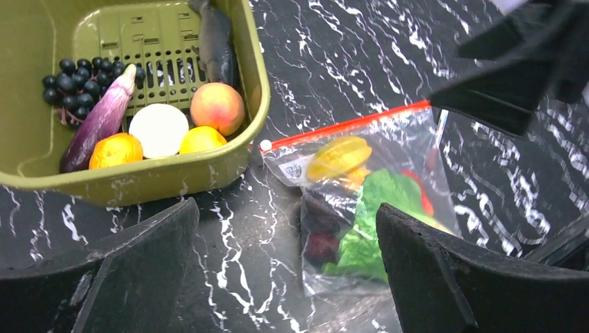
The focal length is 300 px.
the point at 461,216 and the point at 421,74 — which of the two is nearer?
the point at 461,216

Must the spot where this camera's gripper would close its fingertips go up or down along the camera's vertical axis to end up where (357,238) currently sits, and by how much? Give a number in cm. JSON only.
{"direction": "down", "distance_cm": 6.0}

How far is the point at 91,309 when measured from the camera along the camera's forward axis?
7.1cm

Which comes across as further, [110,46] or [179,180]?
[110,46]

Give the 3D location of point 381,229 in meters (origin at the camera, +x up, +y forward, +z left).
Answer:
(-0.028, 0.138, -0.043)

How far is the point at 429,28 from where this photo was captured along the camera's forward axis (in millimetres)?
601

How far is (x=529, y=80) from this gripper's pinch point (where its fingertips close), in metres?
0.199

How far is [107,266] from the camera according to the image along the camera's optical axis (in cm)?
7.7

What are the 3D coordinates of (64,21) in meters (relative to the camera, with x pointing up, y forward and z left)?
(0.223, 0.447, 0.340)

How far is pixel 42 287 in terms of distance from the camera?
57 mm

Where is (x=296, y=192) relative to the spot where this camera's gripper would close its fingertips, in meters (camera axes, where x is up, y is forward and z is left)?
(-0.016, 0.300, -0.013)

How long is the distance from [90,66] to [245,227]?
0.320 meters

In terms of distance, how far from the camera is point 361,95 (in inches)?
20.62

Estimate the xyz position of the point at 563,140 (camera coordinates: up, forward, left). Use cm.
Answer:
(5.3, 54.0, -50.0)

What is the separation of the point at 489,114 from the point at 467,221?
0.278 m

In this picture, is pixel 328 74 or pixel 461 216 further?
pixel 328 74

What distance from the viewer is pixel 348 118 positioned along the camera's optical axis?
504 mm

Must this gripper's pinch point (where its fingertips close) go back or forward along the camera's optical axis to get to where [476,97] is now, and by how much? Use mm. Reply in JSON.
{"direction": "forward", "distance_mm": 90}

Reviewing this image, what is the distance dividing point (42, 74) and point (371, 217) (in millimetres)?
448

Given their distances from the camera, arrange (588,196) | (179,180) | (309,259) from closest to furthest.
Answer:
(179,180) → (309,259) → (588,196)

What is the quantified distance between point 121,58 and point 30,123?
181 mm

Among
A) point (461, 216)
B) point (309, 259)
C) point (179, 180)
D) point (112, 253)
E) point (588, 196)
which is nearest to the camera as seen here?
point (112, 253)

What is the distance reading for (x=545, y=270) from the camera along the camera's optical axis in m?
0.065

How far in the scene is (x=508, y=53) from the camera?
0.286 meters

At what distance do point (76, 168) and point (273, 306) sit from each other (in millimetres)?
299

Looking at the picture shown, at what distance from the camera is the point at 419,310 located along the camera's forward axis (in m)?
0.097

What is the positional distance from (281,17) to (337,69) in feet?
0.497
